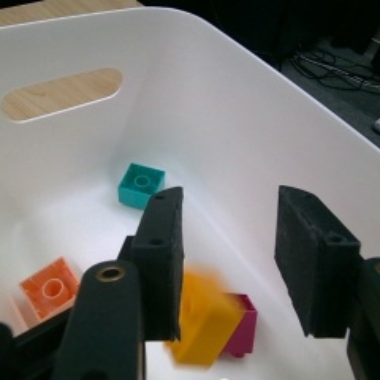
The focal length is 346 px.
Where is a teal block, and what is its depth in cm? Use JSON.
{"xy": [140, 184], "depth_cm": 29.5}
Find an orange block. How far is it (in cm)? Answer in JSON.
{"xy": [49, 287], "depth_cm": 22.2}
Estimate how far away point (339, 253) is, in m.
0.072
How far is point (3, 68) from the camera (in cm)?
19.6
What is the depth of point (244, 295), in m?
0.250
